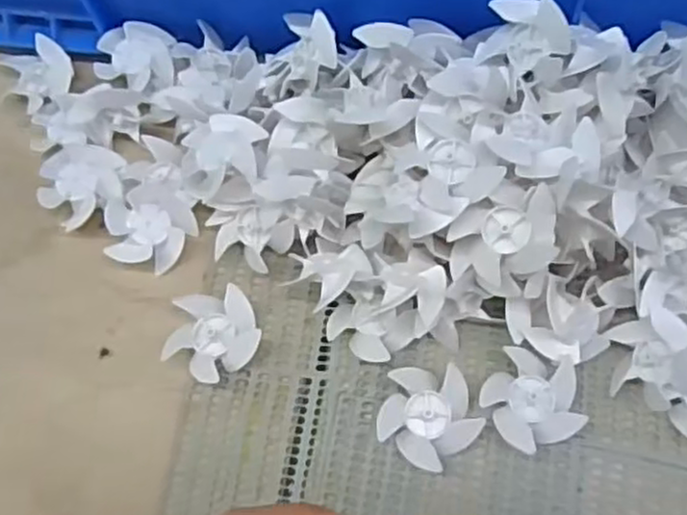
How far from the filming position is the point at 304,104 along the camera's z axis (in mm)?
309

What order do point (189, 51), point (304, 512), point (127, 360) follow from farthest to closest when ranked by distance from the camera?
point (189, 51), point (127, 360), point (304, 512)

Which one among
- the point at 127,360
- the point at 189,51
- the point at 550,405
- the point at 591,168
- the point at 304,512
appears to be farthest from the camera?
the point at 189,51

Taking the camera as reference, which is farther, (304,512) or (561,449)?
(561,449)

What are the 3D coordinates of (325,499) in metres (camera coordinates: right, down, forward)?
(-0.006, 0.092, 0.290)

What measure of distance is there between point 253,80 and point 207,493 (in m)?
0.176

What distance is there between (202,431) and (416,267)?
0.109m

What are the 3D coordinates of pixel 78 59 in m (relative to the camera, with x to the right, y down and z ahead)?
(-0.130, -0.098, 0.369)

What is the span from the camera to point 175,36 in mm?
367

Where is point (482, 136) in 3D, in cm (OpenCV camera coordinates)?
(5.2, -4.6, 27.1)

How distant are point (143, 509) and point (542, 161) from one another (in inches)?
7.99

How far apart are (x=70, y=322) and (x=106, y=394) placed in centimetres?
3.7

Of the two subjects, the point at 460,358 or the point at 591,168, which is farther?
the point at 460,358

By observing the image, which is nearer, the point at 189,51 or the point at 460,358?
the point at 460,358

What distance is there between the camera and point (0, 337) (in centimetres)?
32.9

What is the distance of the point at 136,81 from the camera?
13.95 inches

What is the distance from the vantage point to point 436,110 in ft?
0.924

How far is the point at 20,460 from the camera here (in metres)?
0.307

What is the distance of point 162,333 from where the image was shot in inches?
12.75

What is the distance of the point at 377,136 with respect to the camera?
0.982 feet

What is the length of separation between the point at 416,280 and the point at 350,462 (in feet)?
0.249

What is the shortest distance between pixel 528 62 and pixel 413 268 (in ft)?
0.307

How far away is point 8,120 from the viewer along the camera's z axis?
36.8 cm
